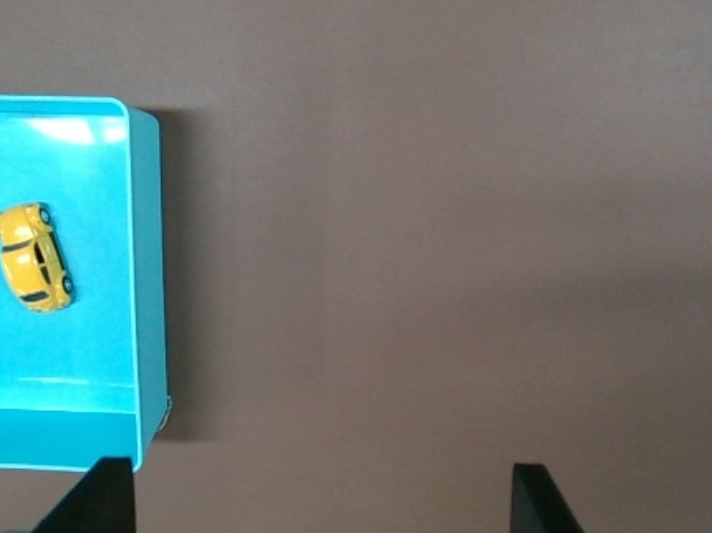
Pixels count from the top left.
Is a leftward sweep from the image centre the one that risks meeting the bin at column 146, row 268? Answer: yes
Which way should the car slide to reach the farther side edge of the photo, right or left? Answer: right
